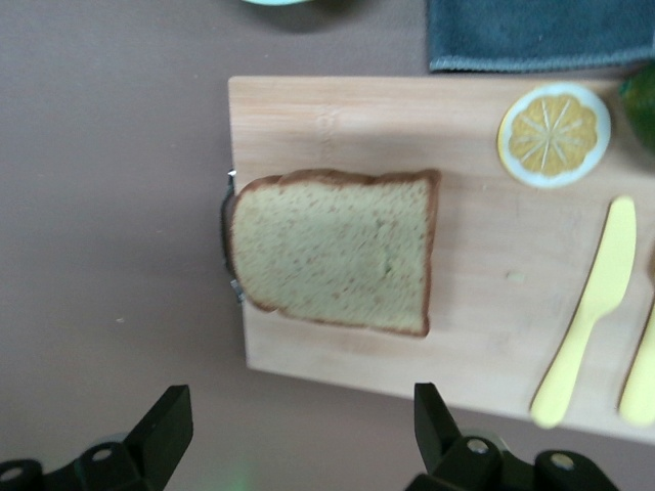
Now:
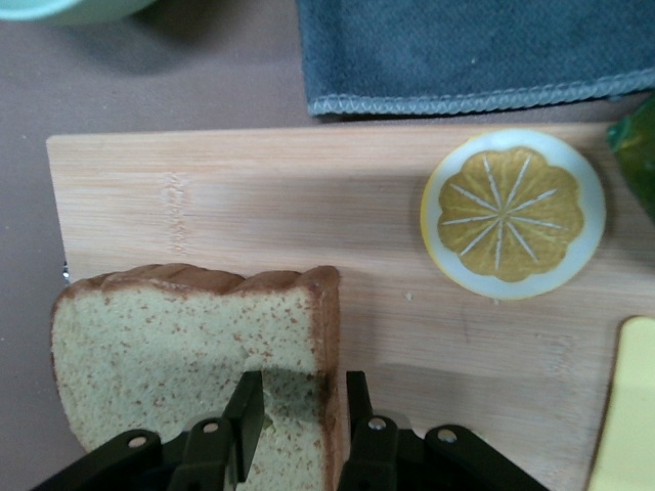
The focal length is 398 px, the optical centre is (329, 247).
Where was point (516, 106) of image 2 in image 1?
[563, 68]
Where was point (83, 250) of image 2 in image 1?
[249, 160]
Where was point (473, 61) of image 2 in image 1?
[539, 38]
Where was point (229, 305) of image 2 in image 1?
[373, 192]
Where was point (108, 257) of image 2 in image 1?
[269, 165]
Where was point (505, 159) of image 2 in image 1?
[554, 101]
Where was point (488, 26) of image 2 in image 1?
[552, 15]
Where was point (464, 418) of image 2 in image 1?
[510, 264]
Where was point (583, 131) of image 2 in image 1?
[603, 85]
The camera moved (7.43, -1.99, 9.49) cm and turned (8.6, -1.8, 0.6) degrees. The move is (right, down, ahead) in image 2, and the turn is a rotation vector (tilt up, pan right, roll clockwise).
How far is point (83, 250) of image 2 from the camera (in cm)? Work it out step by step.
Match in image 1: (249, 160)
Lens distortion: small
Without the rotation = (249, 160) rotated by (-8.6, 1.8, -0.6) degrees = (263, 222)
Parallax in x = 263 − 83 = 180 px
Pixels from centre = 263 − 329 = -66 px
Depth = (focal length × move right − pixels from centre × move ahead) ÷ parallax = (398 × 7.43 − (-66) × 9.49) ÷ 180 = (2957.14 − (-626.34)) ÷ 180 = 3583.48 ÷ 180 = 19.9 cm
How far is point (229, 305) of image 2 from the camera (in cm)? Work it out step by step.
Match in image 1: (373, 192)
Lens distortion: small
Without the rotation = (373, 192) rotated by (-8.6, 1.8, -0.6) degrees = (385, 251)
Parallax in x = 385 − 229 = 156 px
Pixels from centre = 385 − 329 = 56 px
Depth = (focal length × move right − pixels from centre × move ahead) ÷ parallax = (398 × 7.43 − 56 × 9.49) ÷ 156 = (2957.14 − 531.44) ÷ 156 = 2425.7 ÷ 156 = 15.5 cm
